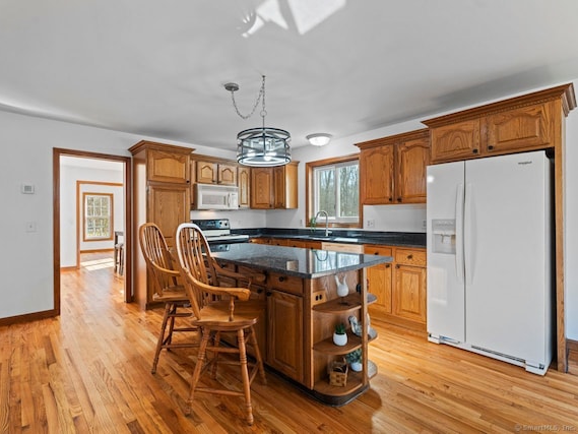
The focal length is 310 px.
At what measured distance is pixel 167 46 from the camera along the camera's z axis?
216 cm

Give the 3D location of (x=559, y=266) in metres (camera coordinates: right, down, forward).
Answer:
(2.06, 0.38, 2.48)

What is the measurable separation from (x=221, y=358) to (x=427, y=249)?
7.01ft

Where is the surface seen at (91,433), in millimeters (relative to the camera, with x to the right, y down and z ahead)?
(-1077, 1181, 1655)

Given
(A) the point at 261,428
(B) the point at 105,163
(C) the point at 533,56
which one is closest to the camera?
(A) the point at 261,428

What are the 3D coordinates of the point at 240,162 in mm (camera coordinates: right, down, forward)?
(-412, -460, 2595)

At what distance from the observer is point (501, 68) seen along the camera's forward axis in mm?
2610

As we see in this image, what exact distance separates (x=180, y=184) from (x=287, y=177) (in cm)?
183

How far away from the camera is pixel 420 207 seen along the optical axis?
386 cm

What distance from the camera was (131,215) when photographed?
14.1 ft

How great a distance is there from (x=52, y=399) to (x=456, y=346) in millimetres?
3177

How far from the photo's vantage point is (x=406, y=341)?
119 inches

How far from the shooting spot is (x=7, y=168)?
3382 millimetres

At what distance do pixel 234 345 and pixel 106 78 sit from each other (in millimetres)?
2549

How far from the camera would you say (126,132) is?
426 centimetres

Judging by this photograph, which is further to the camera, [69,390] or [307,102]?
[307,102]

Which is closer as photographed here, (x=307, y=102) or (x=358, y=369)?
(x=358, y=369)

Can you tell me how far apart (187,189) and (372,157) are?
2.49 m

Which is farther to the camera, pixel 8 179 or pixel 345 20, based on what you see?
pixel 8 179

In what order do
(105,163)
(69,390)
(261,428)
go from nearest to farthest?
1. (261,428)
2. (69,390)
3. (105,163)

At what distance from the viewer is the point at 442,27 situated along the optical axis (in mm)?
2042

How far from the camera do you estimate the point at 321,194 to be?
17.1 feet

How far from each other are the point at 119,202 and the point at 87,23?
279 inches
